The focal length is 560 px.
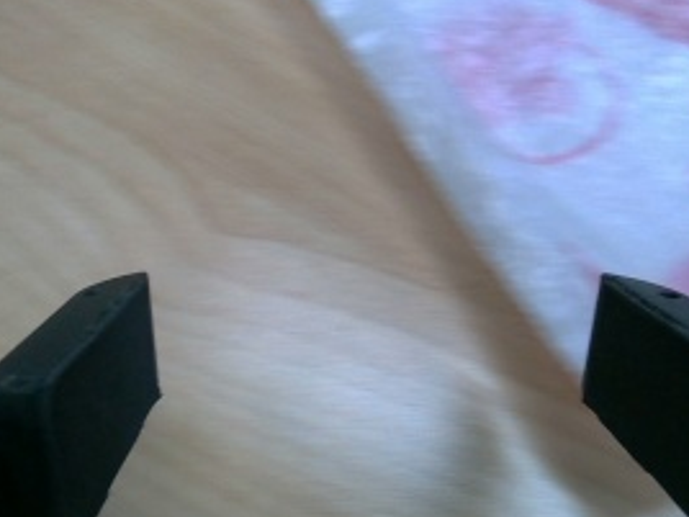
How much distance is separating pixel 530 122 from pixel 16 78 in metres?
0.153

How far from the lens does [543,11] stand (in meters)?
0.189

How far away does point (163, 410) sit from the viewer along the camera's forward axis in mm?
123

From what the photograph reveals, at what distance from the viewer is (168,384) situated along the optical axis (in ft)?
0.414

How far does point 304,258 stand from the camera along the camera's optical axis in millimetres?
142

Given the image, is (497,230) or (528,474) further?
(497,230)

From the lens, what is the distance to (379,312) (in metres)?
0.138

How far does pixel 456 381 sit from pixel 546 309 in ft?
0.100

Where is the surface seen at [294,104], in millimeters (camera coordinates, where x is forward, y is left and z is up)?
(165, 15, 45)

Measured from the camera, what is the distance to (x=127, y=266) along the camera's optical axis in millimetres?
138

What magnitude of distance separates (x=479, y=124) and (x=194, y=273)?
9.2 cm

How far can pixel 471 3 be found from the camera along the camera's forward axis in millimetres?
189

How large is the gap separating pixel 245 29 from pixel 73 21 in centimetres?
5.5

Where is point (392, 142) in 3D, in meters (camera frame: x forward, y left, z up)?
(0.161, -0.013, 0.033)

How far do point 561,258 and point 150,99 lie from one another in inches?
4.86

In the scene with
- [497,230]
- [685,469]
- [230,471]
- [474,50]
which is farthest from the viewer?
[474,50]

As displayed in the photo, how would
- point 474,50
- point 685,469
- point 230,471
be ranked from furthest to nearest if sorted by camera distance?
point 474,50 > point 230,471 > point 685,469

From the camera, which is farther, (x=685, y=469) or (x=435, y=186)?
(x=435, y=186)

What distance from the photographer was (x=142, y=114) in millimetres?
159

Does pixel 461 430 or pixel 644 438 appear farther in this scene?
pixel 461 430

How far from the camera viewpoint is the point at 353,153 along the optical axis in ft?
0.519

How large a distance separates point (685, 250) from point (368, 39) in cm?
11.0

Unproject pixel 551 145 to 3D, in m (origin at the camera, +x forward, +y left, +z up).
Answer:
(0.164, -0.059, 0.032)
